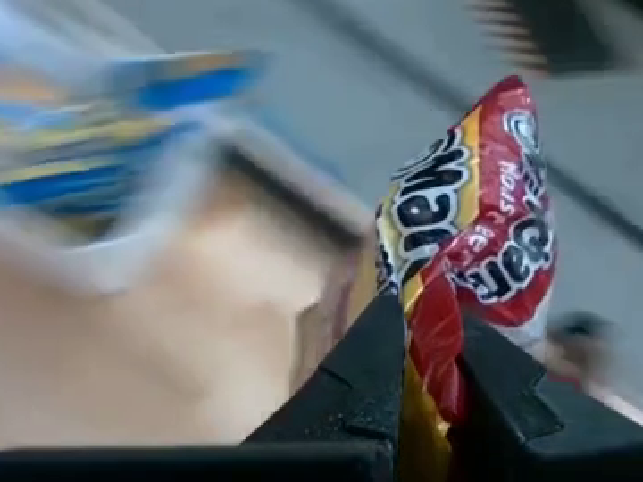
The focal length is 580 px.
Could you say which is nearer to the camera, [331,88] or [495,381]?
[495,381]

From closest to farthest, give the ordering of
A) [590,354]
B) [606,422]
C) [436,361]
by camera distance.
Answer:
[606,422]
[436,361]
[590,354]

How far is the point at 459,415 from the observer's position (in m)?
0.08

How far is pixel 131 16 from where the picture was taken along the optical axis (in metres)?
1.63

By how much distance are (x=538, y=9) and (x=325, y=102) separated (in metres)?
1.00

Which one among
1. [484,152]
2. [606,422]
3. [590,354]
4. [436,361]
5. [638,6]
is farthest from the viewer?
[638,6]

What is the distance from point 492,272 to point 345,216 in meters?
0.30

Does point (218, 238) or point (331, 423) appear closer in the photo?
point (331, 423)

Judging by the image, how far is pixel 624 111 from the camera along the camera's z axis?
188.2 cm

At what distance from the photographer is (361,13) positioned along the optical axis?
1839mm

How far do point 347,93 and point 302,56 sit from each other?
177 millimetres

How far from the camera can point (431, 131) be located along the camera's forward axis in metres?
1.66

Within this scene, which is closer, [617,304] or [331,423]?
[331,423]

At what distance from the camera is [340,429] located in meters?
0.06

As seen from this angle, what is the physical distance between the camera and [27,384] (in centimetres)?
33.4

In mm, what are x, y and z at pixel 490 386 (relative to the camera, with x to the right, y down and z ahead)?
(20, 18, 69)

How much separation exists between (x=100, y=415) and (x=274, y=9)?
1640 millimetres

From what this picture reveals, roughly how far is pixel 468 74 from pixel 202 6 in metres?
0.83

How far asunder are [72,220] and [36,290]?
7.6cm

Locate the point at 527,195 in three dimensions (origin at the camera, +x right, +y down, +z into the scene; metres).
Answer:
(0.041, -0.009, 0.112)

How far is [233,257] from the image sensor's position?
392mm

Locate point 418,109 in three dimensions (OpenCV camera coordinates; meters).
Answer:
(0.289, -0.387, 1.684)

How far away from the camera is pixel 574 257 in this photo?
154.5cm
